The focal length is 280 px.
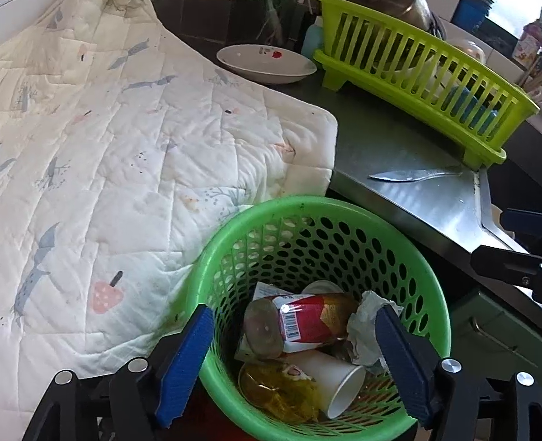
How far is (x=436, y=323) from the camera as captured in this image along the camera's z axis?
24.7 centimetres

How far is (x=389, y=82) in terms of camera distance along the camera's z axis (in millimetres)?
397

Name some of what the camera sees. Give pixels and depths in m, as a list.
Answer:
- green basket [434,308]: 0.257 m
- yellow wrapper [275,390]: 0.258 m

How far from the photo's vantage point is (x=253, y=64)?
0.484 m

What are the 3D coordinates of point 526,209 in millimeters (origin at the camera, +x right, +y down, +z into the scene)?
(719, -46, 540)

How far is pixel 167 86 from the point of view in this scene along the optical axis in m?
0.367

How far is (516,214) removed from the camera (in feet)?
0.517

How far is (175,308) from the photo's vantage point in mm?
231

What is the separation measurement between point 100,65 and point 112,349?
0.457 metres

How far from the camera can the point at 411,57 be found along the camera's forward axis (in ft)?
1.130

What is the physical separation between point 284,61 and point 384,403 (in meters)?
0.589

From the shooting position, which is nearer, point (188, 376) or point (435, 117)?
point (188, 376)

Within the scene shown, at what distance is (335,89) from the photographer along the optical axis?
470mm

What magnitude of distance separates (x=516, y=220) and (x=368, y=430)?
21.6cm

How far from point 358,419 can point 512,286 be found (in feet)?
0.848

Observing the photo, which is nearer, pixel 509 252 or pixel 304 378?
pixel 509 252

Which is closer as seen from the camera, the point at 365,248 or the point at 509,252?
the point at 509,252

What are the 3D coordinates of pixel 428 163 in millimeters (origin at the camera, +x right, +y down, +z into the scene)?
(238, -90, 371)
